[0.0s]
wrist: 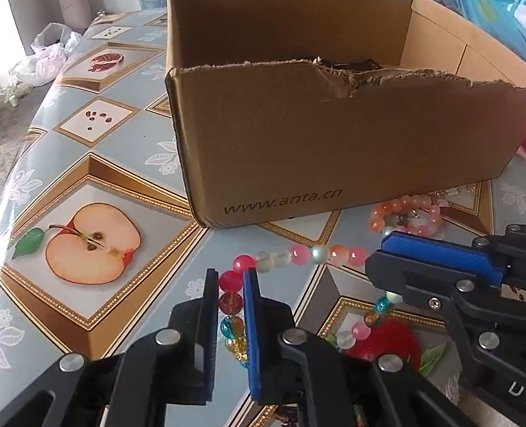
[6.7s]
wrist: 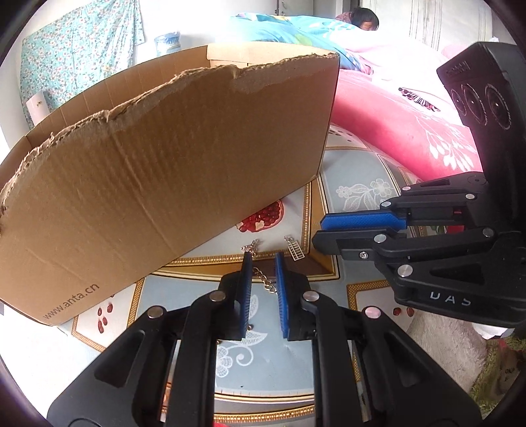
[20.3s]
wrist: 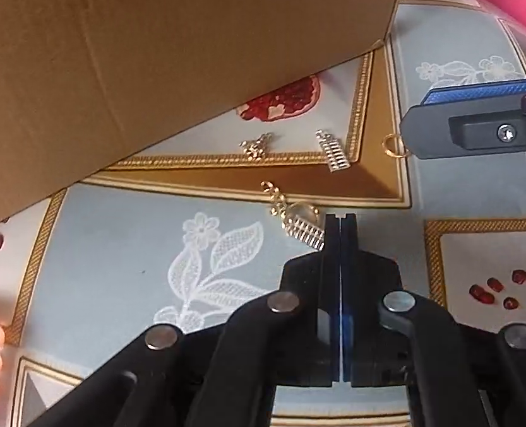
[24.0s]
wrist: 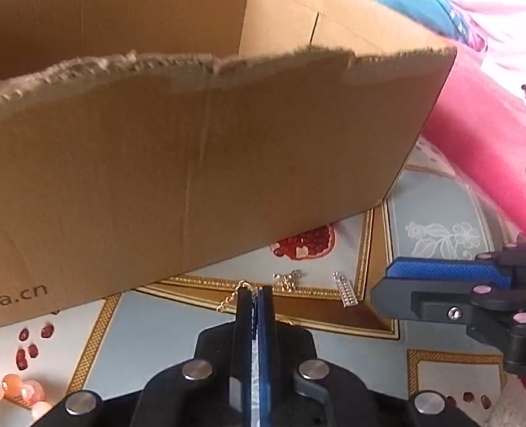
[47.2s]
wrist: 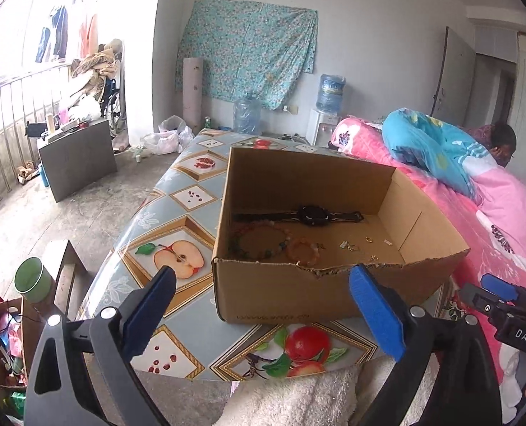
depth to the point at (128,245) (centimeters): 27.9
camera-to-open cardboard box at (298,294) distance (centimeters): 17.9
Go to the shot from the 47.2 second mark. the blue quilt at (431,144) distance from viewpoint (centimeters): 50.3
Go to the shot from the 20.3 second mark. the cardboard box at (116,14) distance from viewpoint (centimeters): 9.9
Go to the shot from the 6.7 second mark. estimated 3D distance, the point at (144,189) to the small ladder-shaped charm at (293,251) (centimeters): 10.1
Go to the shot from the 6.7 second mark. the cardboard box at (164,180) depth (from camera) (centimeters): 8.7
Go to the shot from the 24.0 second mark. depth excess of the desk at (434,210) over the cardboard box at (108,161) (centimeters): 13.3
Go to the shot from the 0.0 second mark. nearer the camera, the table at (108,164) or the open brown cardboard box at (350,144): open brown cardboard box
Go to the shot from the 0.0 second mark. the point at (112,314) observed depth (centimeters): 15.9
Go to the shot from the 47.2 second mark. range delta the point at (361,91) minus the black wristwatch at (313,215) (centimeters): 152.3
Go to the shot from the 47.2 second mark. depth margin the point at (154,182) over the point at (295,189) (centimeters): 93.0
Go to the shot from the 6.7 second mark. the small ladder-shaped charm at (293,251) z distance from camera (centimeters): 13.6
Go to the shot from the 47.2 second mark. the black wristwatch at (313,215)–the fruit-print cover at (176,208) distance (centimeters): 23.5
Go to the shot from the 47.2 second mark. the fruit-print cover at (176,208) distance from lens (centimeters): 36.1
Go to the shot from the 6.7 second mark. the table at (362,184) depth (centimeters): 17.4
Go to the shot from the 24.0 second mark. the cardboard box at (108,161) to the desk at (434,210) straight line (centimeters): 21.3
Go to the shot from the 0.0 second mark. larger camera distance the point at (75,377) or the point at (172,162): point at (172,162)
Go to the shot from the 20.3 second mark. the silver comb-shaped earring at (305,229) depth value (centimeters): 13.5
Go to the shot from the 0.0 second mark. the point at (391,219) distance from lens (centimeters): 21.3
